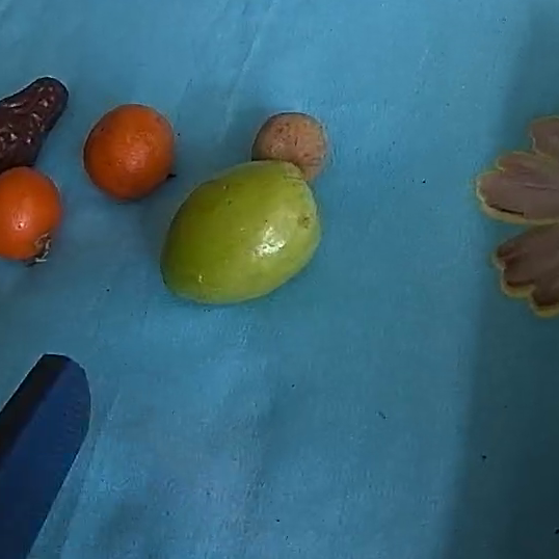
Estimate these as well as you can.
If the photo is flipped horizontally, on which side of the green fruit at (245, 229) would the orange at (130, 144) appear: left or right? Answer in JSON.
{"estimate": "right"}
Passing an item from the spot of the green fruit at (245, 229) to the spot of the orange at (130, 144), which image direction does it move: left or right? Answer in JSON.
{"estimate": "left"}
